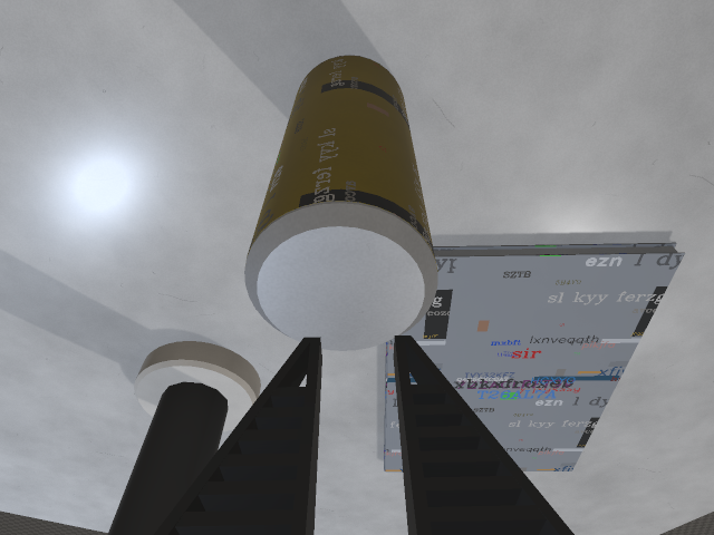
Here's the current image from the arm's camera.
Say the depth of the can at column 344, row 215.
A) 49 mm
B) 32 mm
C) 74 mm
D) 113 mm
D) 113 mm

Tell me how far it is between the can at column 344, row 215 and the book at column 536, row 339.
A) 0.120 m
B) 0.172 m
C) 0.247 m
C) 0.247 m

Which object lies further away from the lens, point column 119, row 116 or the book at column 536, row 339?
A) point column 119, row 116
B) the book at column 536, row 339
B) the book at column 536, row 339

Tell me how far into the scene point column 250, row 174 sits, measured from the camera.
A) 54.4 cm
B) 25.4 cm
B) 25.4 cm

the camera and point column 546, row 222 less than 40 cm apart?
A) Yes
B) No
A) Yes

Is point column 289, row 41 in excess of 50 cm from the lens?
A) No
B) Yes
A) No

